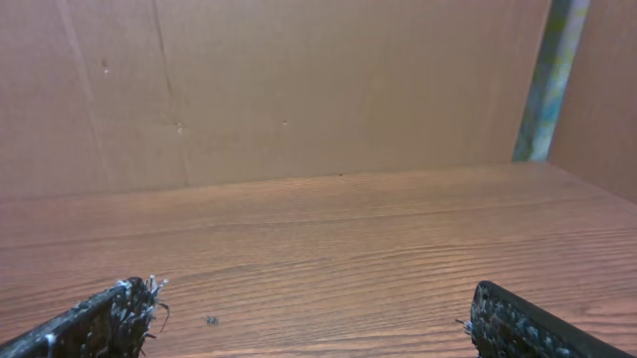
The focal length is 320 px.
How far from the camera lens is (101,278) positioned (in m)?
0.39

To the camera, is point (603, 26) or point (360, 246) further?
point (603, 26)

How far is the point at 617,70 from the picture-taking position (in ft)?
1.72

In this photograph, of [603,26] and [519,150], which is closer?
[603,26]

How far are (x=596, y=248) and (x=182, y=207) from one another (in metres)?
0.60

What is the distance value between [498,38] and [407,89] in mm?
185

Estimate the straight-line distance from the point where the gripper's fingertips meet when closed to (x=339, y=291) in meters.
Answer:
0.28

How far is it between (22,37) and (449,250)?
2.335 feet

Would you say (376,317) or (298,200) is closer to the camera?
(376,317)

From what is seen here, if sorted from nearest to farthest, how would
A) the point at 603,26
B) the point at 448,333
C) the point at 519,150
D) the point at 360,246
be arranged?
the point at 448,333 < the point at 360,246 < the point at 603,26 < the point at 519,150

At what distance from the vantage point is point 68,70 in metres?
0.53

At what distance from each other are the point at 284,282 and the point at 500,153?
21.57 inches

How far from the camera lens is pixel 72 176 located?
59.5cm

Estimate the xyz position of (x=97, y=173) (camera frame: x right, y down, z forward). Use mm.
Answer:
(-408, -7, 598)

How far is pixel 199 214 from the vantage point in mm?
521

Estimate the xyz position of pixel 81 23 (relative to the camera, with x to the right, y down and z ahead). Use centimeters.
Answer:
(-37.1, -24.4, 50.6)

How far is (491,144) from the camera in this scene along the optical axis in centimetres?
66.3

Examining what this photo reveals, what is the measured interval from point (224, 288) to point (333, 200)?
246mm

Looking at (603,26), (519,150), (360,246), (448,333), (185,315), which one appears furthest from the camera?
(519,150)

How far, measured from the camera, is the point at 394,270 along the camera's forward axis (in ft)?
1.25

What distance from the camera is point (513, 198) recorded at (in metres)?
0.53

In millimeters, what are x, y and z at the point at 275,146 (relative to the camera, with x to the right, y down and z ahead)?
(-77, -58, 616)

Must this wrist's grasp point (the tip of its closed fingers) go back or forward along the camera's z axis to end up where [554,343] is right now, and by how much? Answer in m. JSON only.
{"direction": "back", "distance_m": 0.032}

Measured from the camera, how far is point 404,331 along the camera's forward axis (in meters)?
0.30

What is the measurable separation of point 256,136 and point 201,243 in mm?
235

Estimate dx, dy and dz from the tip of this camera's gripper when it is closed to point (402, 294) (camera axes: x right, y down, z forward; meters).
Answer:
(0.093, 0.091, 0.250)

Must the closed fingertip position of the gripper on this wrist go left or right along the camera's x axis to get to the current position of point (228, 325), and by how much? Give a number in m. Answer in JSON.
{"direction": "left", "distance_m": 0.086}
